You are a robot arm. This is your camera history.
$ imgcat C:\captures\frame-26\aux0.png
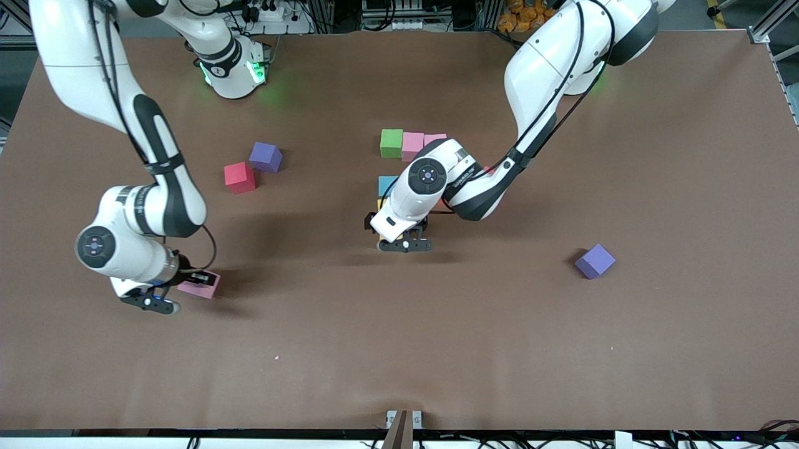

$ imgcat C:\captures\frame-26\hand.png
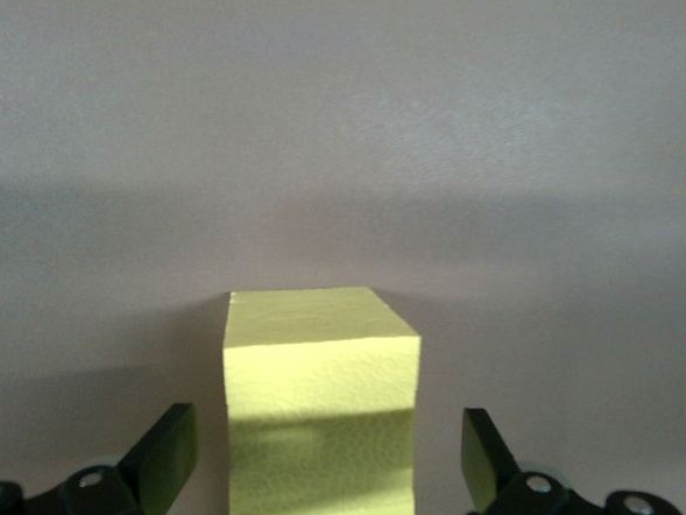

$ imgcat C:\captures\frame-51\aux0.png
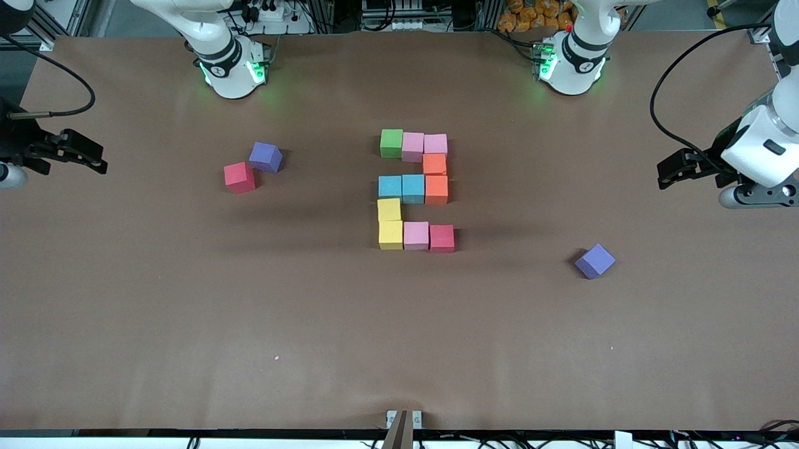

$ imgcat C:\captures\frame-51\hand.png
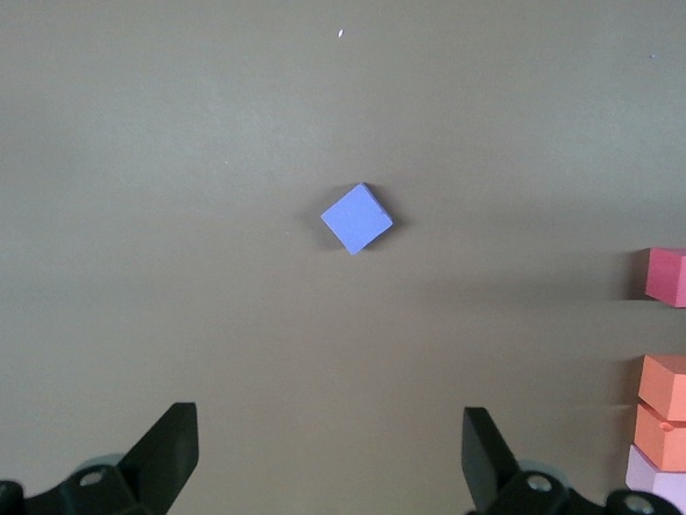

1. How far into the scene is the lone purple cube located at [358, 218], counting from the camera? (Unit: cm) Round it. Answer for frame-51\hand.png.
51
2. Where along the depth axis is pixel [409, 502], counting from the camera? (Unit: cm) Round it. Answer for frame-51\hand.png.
64
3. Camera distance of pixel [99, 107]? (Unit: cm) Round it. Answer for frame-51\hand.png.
57
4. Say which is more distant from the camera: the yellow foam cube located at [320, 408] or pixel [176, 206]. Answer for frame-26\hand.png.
pixel [176, 206]
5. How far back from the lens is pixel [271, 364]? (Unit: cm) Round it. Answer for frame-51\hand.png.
62
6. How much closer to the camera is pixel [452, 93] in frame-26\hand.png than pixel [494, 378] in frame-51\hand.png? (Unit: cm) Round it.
40
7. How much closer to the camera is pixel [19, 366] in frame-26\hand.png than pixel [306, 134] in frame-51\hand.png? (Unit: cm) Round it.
38
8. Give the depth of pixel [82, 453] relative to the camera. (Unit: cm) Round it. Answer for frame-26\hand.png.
19
